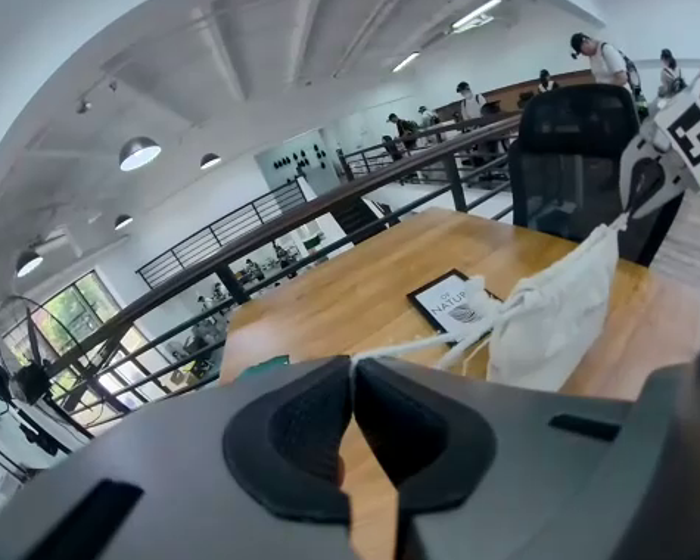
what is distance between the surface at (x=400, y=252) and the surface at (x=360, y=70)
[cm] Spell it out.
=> Seven hundred eleven centimetres.
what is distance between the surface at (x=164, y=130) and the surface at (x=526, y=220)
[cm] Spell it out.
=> Six hundred seven centimetres.
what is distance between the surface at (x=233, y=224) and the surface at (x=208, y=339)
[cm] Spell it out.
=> Three hundred twenty-six centimetres.
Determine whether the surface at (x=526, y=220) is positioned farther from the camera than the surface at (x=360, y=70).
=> No.
